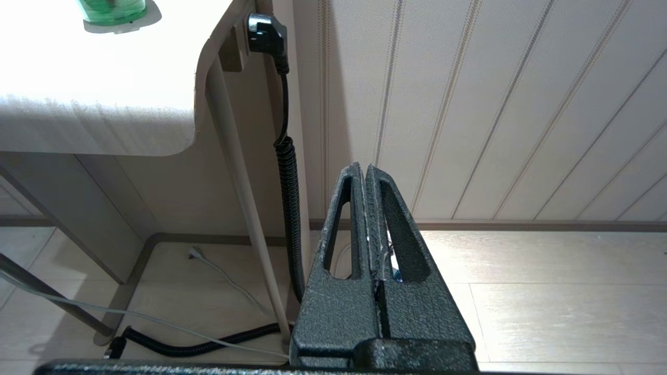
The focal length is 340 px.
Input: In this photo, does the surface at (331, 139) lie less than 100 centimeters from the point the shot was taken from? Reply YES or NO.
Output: YES
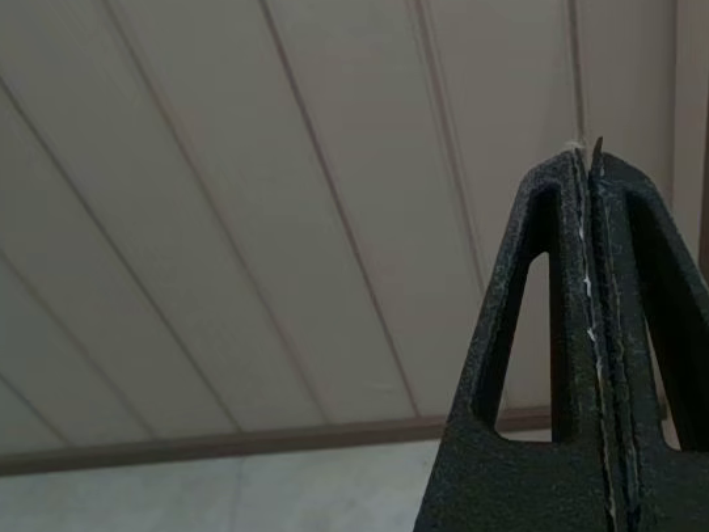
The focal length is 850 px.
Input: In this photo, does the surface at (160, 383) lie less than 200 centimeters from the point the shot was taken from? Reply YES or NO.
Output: YES
